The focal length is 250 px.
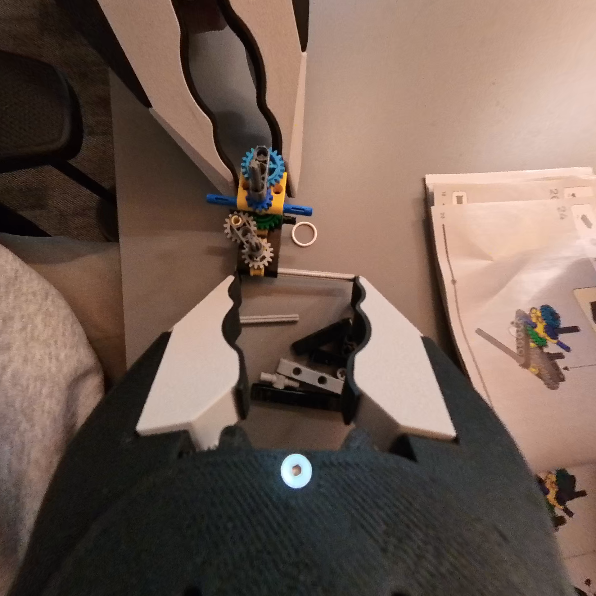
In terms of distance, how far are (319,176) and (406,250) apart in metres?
0.08

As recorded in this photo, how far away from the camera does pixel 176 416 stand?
64 mm

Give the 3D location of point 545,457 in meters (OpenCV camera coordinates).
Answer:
(0.132, 0.085, 0.134)

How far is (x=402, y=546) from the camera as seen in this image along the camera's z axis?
0.134 ft

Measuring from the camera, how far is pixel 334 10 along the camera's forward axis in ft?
0.57

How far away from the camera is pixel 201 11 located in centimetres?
12.6

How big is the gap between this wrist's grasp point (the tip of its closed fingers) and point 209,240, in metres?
0.06

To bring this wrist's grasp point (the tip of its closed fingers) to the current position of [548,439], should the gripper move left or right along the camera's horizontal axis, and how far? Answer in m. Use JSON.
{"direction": "right", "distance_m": 0.134}

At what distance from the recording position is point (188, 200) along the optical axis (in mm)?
160

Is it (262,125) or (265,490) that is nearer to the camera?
(265,490)

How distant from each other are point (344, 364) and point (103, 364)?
197mm

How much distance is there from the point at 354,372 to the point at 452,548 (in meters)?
0.04

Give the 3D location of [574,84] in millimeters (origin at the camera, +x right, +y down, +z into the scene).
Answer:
(205, -158, 185)

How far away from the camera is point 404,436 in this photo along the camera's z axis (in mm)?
62

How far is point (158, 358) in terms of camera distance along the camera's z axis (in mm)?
79

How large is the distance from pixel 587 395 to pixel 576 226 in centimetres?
11.3

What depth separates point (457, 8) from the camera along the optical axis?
0.18m

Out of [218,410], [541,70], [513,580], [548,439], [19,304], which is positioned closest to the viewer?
[513,580]

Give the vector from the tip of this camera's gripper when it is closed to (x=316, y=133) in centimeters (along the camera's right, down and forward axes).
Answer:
(1.3, -9.6, 1.6)

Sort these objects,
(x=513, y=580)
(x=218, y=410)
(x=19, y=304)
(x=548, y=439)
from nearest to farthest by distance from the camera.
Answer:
(x=513, y=580), (x=218, y=410), (x=548, y=439), (x=19, y=304)

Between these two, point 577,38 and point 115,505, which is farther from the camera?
point 577,38

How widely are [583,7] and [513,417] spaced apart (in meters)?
0.31

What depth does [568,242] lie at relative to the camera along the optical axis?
170 mm

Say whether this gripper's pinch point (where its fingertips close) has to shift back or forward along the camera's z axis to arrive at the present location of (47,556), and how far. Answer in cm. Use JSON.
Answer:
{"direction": "back", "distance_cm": 11.0}

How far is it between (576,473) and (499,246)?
15.2 cm

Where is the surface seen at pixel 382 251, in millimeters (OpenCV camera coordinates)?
(56, -31, 166)
